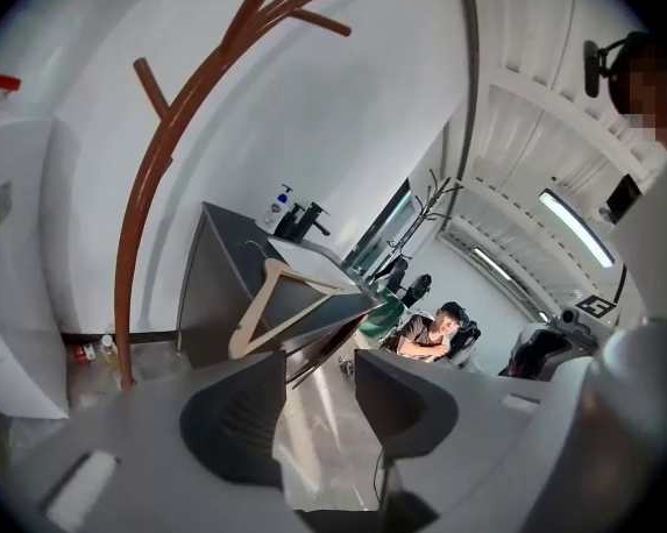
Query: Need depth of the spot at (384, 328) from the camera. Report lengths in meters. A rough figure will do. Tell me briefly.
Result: 2.12m, roughly.
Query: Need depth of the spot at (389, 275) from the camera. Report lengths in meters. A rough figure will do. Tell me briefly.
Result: 1.32m, roughly.
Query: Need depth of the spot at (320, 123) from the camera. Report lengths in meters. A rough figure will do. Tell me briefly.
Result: 0.53m, roughly.
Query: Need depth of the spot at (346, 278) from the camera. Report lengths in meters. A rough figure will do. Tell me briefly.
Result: 0.81m, roughly.
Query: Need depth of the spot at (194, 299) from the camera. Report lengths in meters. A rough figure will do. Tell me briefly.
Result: 0.45m, roughly.
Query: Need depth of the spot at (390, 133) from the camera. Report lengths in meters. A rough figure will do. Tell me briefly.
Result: 0.79m, roughly.
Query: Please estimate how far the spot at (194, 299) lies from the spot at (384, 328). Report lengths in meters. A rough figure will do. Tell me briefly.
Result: It's about 2.10m.
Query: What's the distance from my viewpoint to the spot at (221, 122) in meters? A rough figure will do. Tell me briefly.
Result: I'd say 0.33m.
